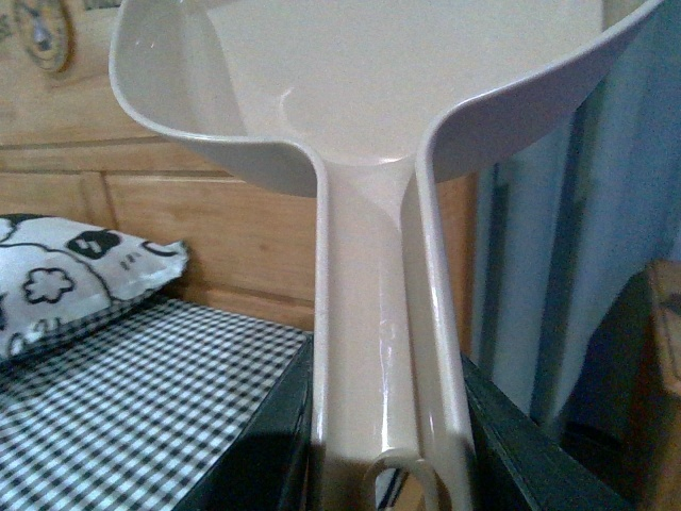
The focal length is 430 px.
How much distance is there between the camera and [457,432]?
0.233 ft

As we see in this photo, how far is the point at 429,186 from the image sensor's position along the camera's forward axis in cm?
9.8

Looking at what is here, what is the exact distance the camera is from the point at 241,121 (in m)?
0.214

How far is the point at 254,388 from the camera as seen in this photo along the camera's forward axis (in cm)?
55.1

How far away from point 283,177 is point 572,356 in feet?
2.626

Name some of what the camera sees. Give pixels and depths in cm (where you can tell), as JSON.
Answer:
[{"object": "wooden headboard", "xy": [246, 228]}, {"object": "patterned pillow", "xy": [75, 267], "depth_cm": 67.1}, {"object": "beige dustpan", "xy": [362, 96], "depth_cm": 19.5}]

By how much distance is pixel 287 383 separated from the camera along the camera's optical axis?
0.080 m

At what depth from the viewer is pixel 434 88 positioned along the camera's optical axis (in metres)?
0.184

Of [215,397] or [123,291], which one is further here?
[123,291]

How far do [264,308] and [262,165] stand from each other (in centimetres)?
68.2

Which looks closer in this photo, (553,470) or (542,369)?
(553,470)

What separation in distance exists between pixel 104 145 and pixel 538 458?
2.950ft

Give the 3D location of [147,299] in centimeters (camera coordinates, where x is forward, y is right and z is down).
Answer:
(84.7, -38.6, 7.6)

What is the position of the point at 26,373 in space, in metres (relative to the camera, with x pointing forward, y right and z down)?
(0.614, -0.459, 0.163)

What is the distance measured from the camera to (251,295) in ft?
2.590

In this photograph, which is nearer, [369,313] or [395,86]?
[369,313]

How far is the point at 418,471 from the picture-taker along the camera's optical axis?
75mm

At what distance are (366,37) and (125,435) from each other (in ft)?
1.623
